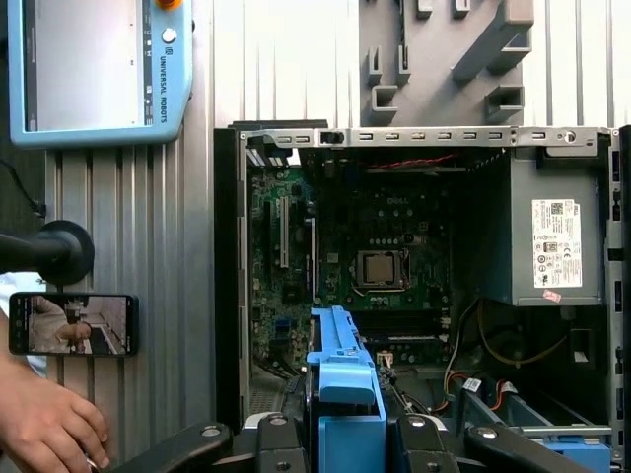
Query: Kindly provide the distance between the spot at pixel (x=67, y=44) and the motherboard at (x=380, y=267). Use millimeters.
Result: 473 millimeters
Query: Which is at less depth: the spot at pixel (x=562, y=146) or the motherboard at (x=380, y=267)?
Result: the spot at pixel (x=562, y=146)
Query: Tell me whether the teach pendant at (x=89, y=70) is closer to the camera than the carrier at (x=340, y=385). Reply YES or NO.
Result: NO
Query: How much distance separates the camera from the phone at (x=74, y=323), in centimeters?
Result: 48.6 centimeters
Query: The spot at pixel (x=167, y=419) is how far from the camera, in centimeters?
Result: 49.8 centimeters
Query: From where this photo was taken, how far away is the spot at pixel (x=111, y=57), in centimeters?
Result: 47.2 centimeters
